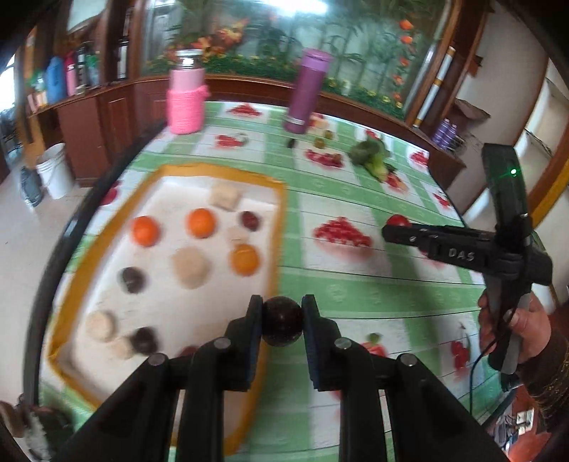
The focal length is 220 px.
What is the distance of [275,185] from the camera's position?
275 millimetres

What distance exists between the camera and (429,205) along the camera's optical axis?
1.460ft

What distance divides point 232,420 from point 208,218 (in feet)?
0.669

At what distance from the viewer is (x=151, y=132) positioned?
0.361 meters

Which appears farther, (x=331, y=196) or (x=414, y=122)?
(x=414, y=122)

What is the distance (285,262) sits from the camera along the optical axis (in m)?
0.252

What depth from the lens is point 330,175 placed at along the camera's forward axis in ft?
1.290

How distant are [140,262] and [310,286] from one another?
0.193 m

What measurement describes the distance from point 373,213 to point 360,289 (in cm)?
16.2

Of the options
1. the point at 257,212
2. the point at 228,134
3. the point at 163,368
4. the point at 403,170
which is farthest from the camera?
the point at 403,170

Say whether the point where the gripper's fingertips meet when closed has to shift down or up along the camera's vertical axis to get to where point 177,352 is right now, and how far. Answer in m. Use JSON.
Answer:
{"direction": "down", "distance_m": 0.062}

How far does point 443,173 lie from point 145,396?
1.853 metres

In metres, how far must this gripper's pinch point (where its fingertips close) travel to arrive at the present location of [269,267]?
0.109

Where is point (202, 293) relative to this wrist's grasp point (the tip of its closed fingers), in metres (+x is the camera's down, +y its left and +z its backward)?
(0.013, 0.078, -0.075)

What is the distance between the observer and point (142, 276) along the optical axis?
0.197 meters

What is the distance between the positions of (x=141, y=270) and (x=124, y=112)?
135.7 centimetres

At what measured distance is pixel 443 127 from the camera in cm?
103.1

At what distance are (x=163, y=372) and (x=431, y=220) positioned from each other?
20.63 inches

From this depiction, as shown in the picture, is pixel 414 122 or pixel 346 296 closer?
pixel 346 296

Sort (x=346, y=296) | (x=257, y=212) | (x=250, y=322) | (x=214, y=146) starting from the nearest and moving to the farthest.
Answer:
(x=250, y=322), (x=346, y=296), (x=257, y=212), (x=214, y=146)

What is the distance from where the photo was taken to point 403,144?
570 mm

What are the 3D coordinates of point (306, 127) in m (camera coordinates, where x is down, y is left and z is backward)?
(-0.289, -0.062, -0.480)

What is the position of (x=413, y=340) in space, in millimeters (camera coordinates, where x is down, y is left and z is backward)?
(121, -167, -220)

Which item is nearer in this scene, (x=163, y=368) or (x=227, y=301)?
(x=163, y=368)

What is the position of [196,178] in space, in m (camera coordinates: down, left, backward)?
(-0.093, 0.117, -0.279)

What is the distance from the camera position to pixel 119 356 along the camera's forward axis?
0.448 feet

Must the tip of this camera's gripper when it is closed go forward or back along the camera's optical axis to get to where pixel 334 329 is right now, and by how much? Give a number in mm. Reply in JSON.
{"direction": "back", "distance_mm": 44}
